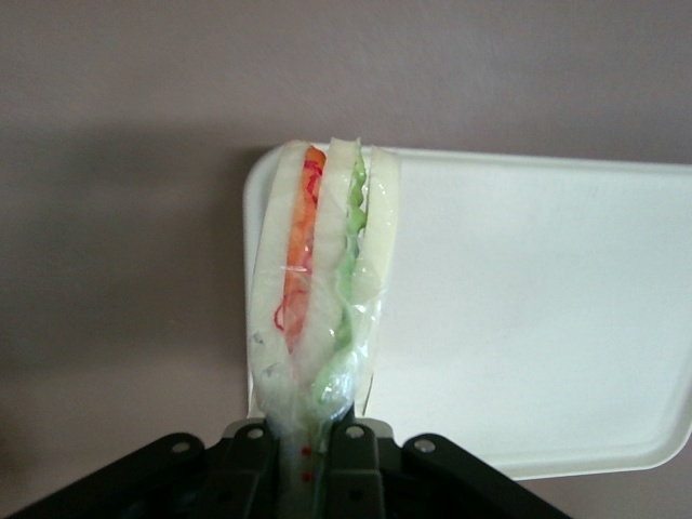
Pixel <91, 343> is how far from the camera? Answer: 0.273 meters
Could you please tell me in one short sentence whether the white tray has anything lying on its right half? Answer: The right half of the tray is empty.
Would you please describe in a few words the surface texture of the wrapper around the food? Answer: Clear, shiny and wrinkled
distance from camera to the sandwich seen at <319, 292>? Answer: 0.128 meters
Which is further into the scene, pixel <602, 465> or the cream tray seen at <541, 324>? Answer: Pixel <602, 465>
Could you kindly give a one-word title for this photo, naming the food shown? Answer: Sandwich
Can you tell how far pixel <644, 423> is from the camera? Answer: 0.380 meters
